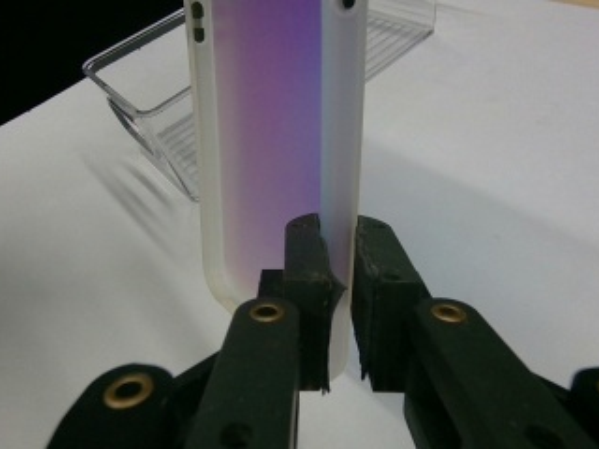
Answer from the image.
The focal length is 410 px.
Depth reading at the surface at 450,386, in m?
0.056
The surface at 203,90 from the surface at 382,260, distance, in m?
0.073
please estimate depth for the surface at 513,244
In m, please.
0.205
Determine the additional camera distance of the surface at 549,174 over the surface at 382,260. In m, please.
0.146
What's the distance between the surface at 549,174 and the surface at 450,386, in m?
0.214
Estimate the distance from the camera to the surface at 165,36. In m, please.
0.294
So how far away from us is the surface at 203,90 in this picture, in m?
0.117
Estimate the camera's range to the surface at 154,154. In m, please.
0.269
